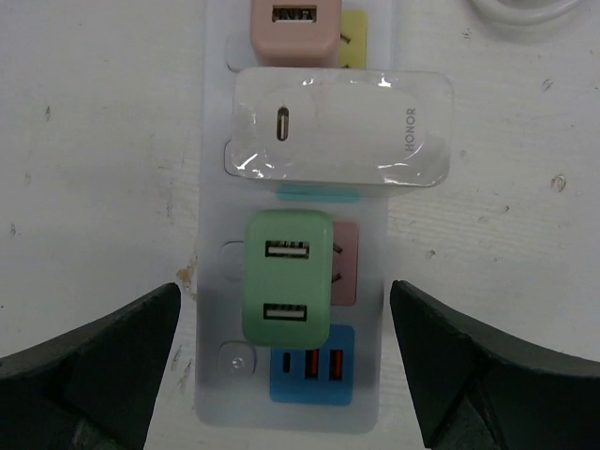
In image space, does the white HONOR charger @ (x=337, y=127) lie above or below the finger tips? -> above
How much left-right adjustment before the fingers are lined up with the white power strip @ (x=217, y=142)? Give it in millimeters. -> left: 29 millimeters
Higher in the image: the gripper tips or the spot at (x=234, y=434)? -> the gripper tips
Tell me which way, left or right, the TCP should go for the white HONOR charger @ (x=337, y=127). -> right
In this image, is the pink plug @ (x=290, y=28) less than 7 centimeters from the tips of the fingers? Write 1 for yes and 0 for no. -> 0
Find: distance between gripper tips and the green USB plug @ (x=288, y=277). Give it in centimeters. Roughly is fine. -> 4 centimeters
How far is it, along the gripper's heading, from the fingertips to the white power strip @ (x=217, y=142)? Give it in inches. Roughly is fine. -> 2 inches
